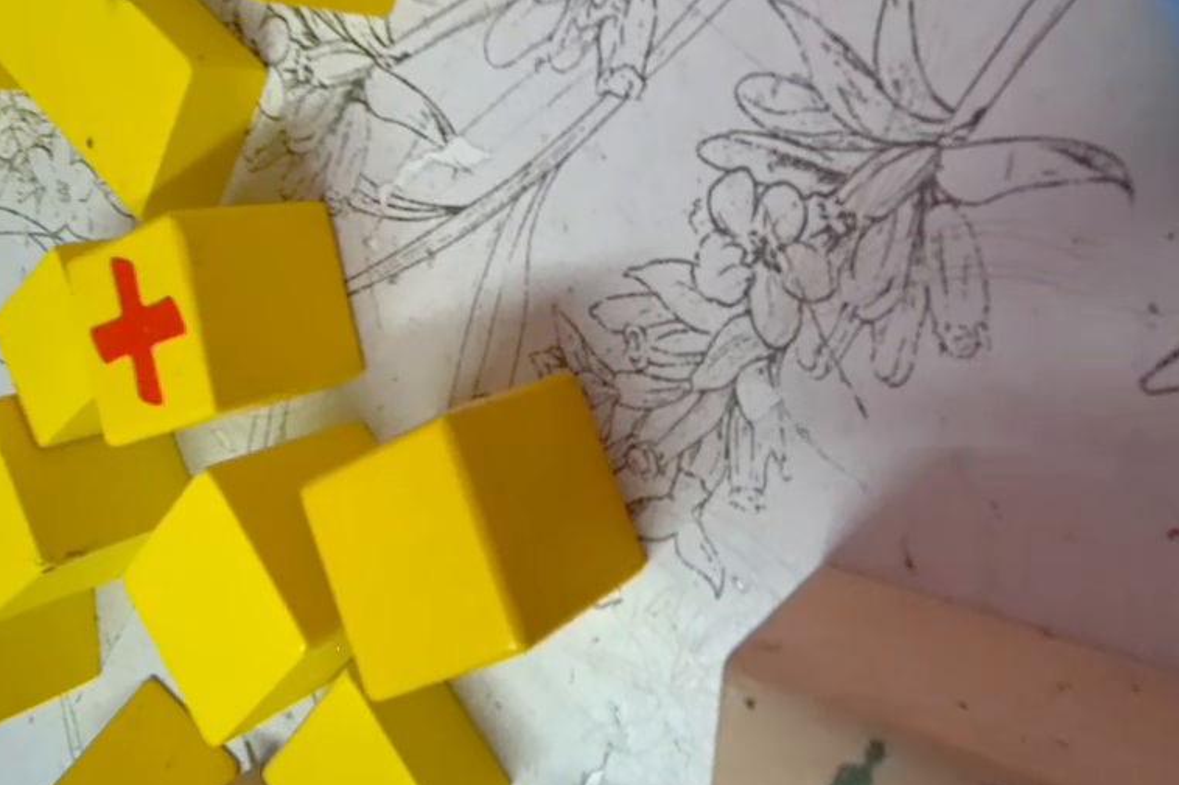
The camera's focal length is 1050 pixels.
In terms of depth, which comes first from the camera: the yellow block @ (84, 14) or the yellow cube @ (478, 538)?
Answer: The yellow cube.
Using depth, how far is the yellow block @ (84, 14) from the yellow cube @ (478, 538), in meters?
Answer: Around 0.117 meters.
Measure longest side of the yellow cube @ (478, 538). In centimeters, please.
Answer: Around 4.0 centimeters.
